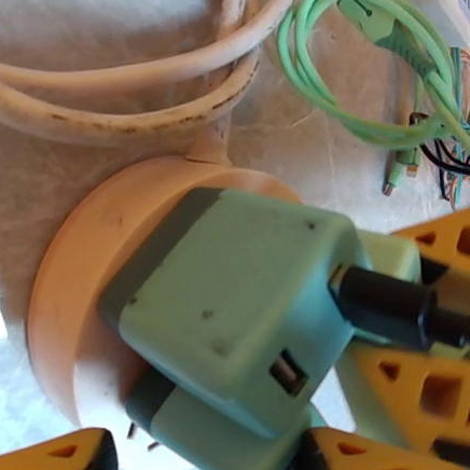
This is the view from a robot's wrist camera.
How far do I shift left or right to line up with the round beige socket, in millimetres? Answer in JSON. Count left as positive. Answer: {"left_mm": 29}
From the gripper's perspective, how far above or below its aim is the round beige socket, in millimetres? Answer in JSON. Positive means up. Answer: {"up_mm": 8}
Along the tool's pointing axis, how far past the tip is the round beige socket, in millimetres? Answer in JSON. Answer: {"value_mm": 14}
